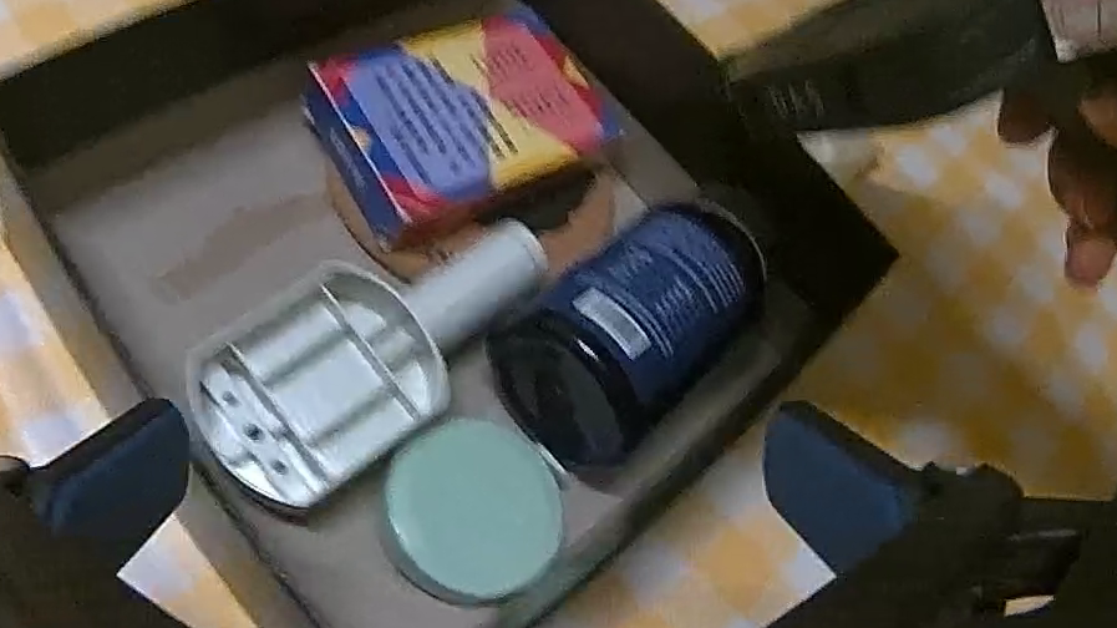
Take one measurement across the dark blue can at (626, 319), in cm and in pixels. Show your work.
True span ≈ 4.5 cm
Opposite edges: (580, 264), (686, 390)
Span in the image = √((686 − 580)² + (390 − 264)²) = 165 px
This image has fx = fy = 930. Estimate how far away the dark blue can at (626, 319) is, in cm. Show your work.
Distance = focal length × true span ÷ span in the image = 930 × 4.5 ÷ 165 = 25.4 cm
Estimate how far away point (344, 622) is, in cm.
22.4
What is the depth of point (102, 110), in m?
0.246
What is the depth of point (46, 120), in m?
0.232
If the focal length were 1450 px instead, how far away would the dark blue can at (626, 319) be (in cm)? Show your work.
Distance = focal length × true span ÷ span in the image = 1450 × 4.5 ÷ 165 = 39.5 cm
